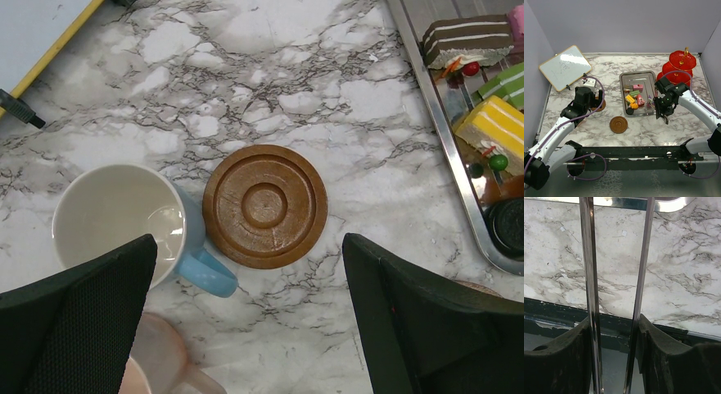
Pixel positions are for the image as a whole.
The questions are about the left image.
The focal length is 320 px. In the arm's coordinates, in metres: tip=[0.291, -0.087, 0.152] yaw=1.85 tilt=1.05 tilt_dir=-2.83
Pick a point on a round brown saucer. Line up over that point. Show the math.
Round brown saucer: pixel (264, 206)
Going straight down, the gripper lands at: (264, 248)
Gap right in the picture ≈ 0.001 m
Gap up in the picture ≈ 0.037 m
Picture right, in the arm's axes = (cos(yaw), sin(yaw)) = (cos(1.85), sin(1.85)) = (-0.276, 0.961)
Picture up, in the arm's axes = (-sin(yaw), cos(yaw)) = (-0.961, -0.276)
Move = gap right × picture right + gap up × picture up = 0.001 × (-0.276, 0.961) + 0.037 × (-0.961, -0.276) = (-0.036, -0.009) m
Goal = tip + move = (0.291, -0.087) + (-0.036, -0.009) = (0.255, -0.096) m
Length of the move = √((-0.036)² + (-0.009)²) = 0.037 m
Lined up already (within 0.02 m)? 0.037 ≥ 0.02, so no
